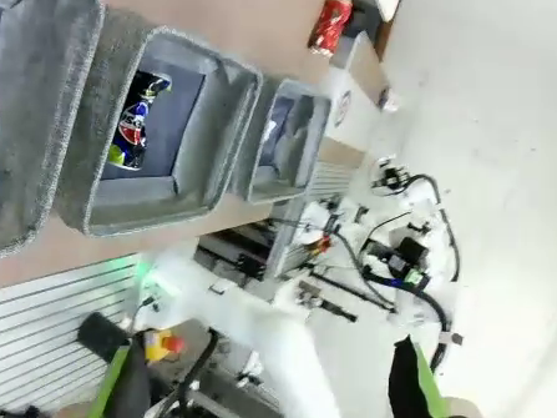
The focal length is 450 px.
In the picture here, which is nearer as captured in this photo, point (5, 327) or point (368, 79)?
point (5, 327)

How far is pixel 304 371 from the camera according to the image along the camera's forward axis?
32.81 inches

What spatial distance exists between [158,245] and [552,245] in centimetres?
332.9

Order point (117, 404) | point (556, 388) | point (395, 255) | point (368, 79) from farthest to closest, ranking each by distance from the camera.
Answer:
point (556, 388), point (368, 79), point (395, 255), point (117, 404)

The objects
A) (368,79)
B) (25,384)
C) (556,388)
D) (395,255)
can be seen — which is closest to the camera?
(25,384)

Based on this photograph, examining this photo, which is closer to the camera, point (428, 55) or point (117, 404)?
point (117, 404)

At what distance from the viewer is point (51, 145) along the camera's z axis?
326 mm

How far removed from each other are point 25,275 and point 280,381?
1.791 ft

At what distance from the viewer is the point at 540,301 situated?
3.10 meters

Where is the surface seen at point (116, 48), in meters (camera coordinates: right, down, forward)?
(-0.141, -0.145, 0.368)

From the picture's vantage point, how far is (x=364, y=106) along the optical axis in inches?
96.78

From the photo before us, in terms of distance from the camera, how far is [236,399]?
142.16 inches

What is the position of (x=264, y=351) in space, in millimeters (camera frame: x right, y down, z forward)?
(-25, 279, 860)

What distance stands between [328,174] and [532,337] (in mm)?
2285

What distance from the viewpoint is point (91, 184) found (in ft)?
1.27

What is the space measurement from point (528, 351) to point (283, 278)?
2302mm

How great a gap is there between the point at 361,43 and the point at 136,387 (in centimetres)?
201.3

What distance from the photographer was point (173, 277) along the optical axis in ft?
3.16

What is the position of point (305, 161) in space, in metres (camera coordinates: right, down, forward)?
(0.060, -0.102, 0.968)

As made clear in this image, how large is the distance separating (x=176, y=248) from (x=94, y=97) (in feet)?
2.21

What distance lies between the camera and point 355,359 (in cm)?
350.6

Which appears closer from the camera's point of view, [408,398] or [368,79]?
[408,398]

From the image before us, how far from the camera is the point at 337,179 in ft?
8.21
